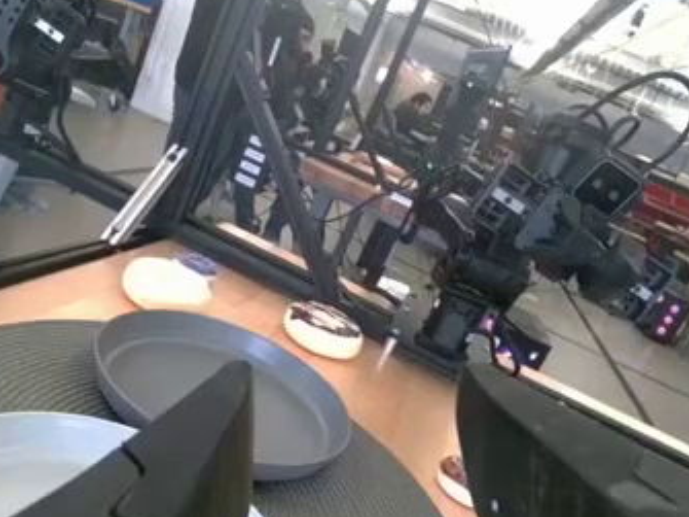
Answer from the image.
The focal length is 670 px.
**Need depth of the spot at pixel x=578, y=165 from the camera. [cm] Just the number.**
61

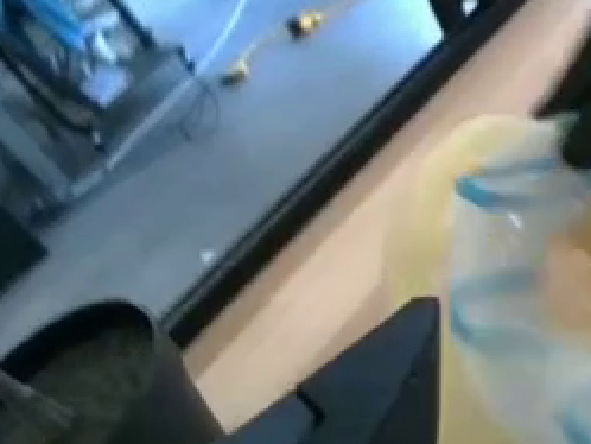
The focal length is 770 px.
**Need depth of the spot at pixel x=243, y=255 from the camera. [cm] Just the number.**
53

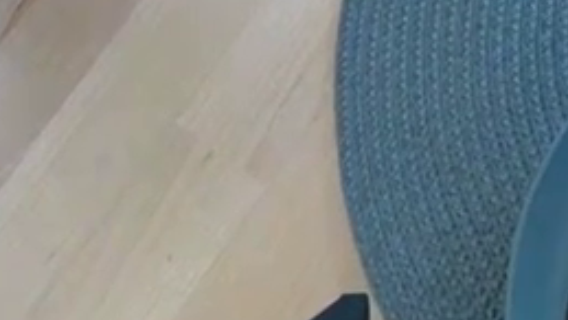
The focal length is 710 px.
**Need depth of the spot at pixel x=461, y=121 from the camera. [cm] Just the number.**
22

